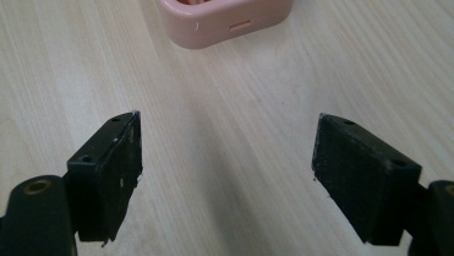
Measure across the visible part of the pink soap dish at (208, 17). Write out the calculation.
True size ≈ 7.9 cm
Edge pixels: (159, 5), (291, 5)
Size in pixels = 291 - 159 = 132 px
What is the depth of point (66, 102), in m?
0.17
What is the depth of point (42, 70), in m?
0.17
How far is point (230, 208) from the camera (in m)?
0.14
